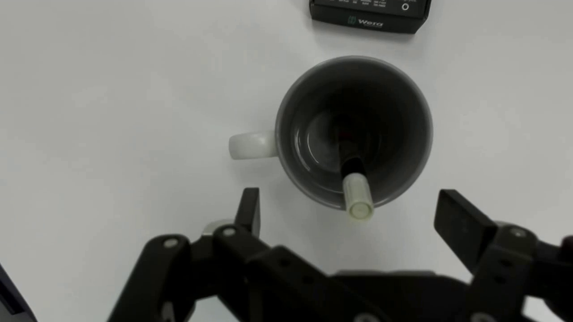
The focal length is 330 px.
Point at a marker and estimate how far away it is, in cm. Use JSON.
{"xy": [357, 190], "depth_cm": 17.2}
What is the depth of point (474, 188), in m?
0.30
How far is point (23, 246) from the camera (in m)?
0.34
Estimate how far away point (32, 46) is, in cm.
32.8
